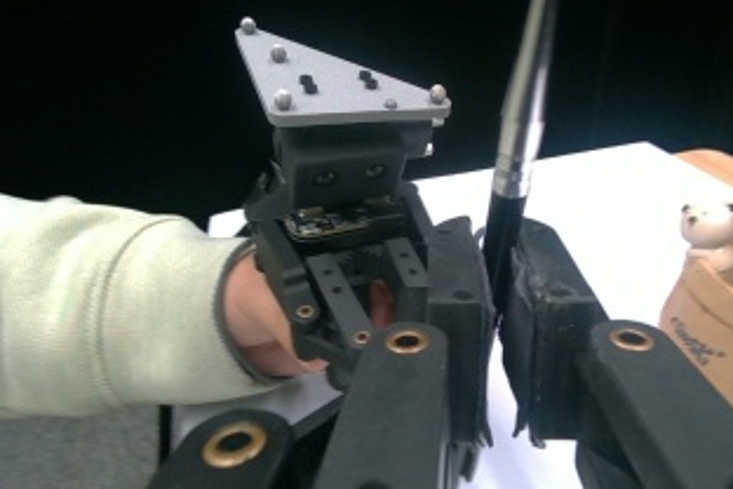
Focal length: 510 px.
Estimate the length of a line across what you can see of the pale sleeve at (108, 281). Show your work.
Real size: about 10.7 cm
Edge pixels: (108, 208), (108, 407)
Apparent size = 407 - 208 = 199 px
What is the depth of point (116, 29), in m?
0.83
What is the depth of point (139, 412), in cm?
118.5
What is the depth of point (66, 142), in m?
0.89
